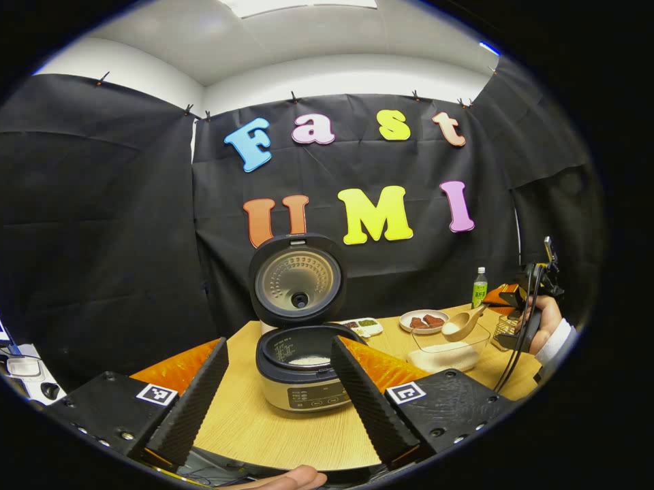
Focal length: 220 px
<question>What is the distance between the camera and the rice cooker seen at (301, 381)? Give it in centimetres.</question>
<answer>about 27.7 centimetres</answer>
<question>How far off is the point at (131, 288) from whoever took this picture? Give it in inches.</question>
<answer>about 22.5 inches</answer>
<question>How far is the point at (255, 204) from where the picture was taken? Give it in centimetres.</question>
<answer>about 102.8 centimetres</answer>
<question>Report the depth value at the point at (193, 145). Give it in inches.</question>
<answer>about 37.4 inches</answer>
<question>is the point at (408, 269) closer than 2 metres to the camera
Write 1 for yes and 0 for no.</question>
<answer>1</answer>
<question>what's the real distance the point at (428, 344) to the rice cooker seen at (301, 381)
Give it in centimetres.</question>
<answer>about 50.8 centimetres</answer>
